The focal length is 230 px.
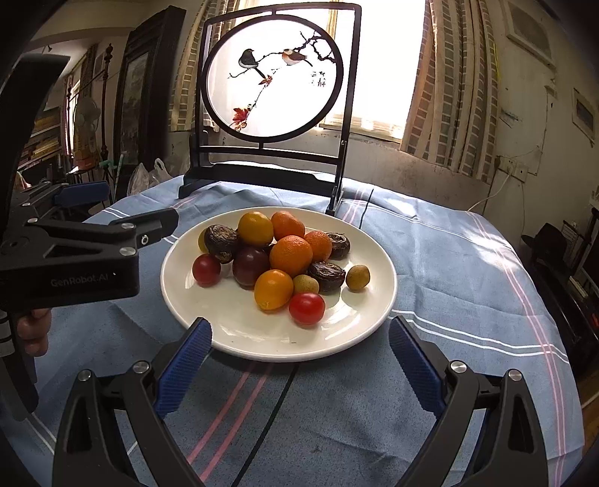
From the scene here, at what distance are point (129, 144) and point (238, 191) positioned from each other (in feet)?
4.895

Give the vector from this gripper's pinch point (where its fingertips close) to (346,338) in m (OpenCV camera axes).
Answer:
(0.034, 0.028, 0.039)

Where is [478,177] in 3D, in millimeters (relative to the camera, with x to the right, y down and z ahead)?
(723, -315, 695)

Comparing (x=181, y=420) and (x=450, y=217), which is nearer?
(x=181, y=420)

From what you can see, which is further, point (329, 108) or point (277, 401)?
point (329, 108)

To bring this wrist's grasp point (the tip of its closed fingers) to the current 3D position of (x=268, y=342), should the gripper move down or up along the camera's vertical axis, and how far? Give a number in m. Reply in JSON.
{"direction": "down", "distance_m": 0.038}

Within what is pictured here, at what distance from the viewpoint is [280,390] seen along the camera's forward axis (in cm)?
15.4

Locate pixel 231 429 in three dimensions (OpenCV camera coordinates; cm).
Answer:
(-4.8, 12.2, 12.1)

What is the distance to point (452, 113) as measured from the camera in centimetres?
62.3

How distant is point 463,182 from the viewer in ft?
2.820

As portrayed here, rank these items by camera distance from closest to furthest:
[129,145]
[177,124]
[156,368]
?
[156,368]
[177,124]
[129,145]

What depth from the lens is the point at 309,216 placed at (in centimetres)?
34.5

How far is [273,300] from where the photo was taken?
205 mm

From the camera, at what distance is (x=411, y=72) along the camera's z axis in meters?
0.721

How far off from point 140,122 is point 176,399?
1725 mm

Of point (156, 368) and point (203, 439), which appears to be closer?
point (156, 368)

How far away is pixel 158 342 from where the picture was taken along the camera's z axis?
0.168 meters

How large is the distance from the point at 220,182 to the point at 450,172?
998mm

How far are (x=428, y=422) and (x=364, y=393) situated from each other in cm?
6.3

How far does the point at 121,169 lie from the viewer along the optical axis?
1.277 meters

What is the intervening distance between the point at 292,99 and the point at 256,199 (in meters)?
0.220

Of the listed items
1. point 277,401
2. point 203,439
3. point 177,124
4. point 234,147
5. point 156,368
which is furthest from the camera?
point 177,124

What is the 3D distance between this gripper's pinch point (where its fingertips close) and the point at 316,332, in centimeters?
7.6

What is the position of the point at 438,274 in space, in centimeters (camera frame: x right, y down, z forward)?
(20.4, 2.9, 29.9)

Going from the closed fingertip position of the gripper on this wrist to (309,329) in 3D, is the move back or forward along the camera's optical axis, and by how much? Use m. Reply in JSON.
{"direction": "forward", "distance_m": 0.071}

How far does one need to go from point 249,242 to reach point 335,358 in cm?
14.1

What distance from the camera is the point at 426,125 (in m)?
0.724
